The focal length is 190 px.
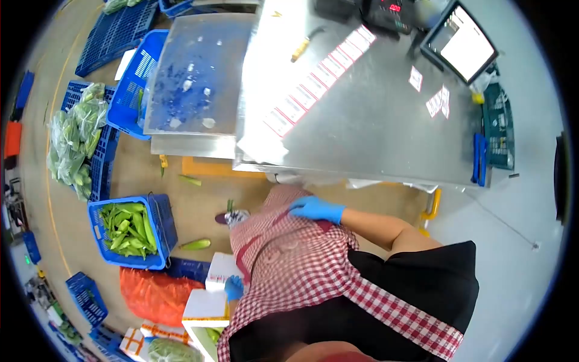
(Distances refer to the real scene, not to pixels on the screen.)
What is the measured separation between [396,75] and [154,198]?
4.433 feet

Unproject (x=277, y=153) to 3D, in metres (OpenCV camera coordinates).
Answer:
(-0.021, -0.063, 0.452)

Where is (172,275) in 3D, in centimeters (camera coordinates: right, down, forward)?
(-80.0, 68.1, 100.4)

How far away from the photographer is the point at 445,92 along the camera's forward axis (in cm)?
56.5

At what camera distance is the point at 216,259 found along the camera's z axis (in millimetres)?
1029

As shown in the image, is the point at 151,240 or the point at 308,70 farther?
the point at 151,240

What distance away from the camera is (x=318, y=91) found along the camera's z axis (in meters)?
0.473

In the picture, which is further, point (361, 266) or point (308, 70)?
point (308, 70)

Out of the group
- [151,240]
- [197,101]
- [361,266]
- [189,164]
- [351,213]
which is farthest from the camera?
[189,164]

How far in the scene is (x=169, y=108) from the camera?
0.584 meters

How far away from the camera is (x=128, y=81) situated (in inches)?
30.21

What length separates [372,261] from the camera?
1.005 ft

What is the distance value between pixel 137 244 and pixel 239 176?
2.873 feet

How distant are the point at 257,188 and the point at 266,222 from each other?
2.269ft

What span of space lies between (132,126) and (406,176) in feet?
5.477

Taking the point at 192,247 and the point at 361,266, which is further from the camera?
the point at 192,247

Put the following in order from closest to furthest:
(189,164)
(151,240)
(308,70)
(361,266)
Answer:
(361,266), (308,70), (151,240), (189,164)

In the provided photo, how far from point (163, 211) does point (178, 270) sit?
45.1cm

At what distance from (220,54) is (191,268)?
1334mm

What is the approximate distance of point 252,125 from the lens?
45.0 centimetres

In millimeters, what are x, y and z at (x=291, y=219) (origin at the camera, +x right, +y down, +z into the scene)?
(17, 122, 560)

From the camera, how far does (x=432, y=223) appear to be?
1.573m

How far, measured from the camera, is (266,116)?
1.486 ft
